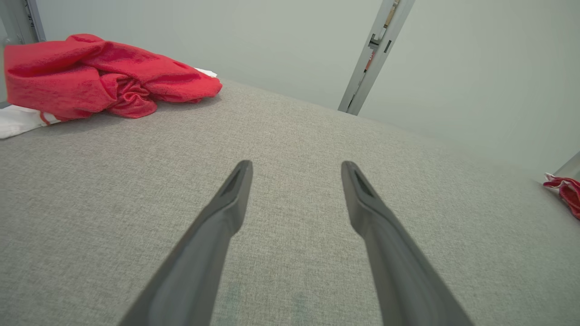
What's the depth of pixel 319,191 in this frame in millimeters?
241
Work out which of pixel 269,274 and pixel 401,76 is closer to the camera.
pixel 269,274
Is pixel 246,74 nearer the camera than pixel 511,304, or is it the reverse?
pixel 511,304
